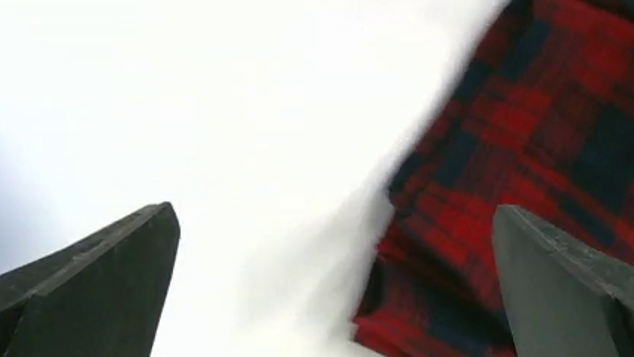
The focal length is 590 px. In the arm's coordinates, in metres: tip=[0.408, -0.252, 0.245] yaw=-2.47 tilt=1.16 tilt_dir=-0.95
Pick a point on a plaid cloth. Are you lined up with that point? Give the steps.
Plaid cloth: pixel (566, 114)
Where the gripper would land, going straight down: (304, 272)
Gap right in the picture: about 0.171 m
Gap up in the picture: about 0.102 m
Picture right, in the arm's axes = (cos(yaw), sin(yaw)) = (cos(-2.47), sin(-2.47)) = (-0.783, -0.622)
Picture up, in the arm's axes = (-sin(yaw), cos(yaw)) = (0.622, -0.783)
Move = gap right * picture right + gap up * picture up = 0.171 * (-0.783, -0.622) + 0.102 * (0.622, -0.783) = (-0.070, -0.186) m
Target = tip + move = (0.408, -0.252) + (-0.070, -0.186) = (0.338, -0.438) m
Length of the move = sqrt((-0.070)^2 + (-0.186)^2) = 0.199 m
Lined up (within 0.02 m)? 0.199 >= 0.02, so no
